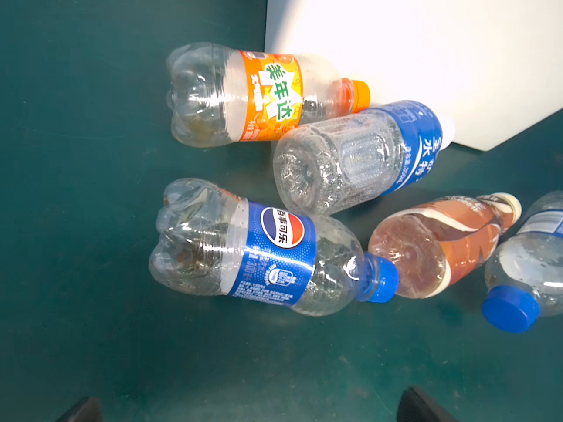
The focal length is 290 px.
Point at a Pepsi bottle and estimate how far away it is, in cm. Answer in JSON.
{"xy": [263, 249], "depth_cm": 15.3}
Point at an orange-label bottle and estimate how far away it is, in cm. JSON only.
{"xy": [241, 96], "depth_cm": 18.3}
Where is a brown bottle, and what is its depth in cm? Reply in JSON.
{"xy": [440, 245], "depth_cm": 18.2}
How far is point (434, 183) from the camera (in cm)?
28.2
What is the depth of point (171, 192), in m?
0.161
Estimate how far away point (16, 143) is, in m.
0.190
